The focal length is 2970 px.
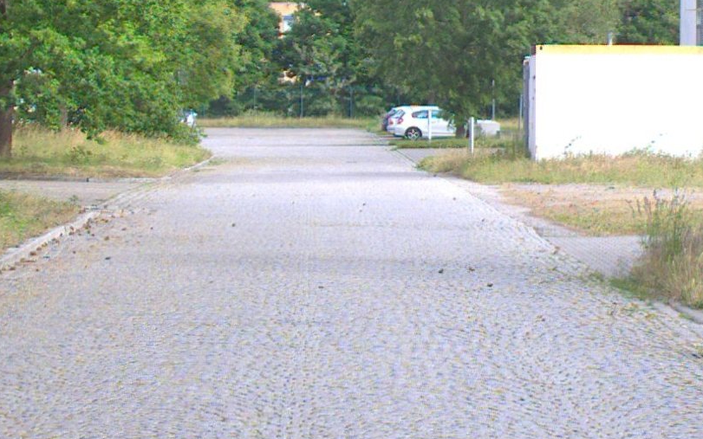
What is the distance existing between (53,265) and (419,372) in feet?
41.5

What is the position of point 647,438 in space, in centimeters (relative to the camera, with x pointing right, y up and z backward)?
(140, -103, -1400)

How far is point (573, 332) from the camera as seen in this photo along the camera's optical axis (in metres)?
20.9

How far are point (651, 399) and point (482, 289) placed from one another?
9.34 m

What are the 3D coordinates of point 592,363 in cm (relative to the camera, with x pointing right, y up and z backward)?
(147, -88, -1817)

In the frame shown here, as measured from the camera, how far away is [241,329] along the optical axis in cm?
2051

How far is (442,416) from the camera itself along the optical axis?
48.6ft

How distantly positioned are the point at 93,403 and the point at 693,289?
10928 mm

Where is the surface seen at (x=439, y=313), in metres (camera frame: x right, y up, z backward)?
(0.66, -0.70, -22.30)

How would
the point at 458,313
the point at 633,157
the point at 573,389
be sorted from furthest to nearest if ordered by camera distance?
the point at 633,157 → the point at 458,313 → the point at 573,389

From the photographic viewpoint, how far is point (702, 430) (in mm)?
14567

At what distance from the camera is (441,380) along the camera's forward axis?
16.6 m

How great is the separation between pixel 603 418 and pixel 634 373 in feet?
8.60

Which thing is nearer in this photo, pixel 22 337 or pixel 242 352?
pixel 242 352

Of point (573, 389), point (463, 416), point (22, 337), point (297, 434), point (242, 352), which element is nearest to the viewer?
point (297, 434)

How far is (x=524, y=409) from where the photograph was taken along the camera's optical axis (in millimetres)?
15223

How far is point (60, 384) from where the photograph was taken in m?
16.5

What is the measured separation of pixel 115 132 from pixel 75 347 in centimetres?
5532

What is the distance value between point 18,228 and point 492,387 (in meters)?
16.3

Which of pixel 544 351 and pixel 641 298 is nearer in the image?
pixel 544 351

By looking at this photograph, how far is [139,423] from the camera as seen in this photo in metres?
14.2

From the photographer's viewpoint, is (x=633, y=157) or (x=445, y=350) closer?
(x=445, y=350)

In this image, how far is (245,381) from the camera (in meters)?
16.4
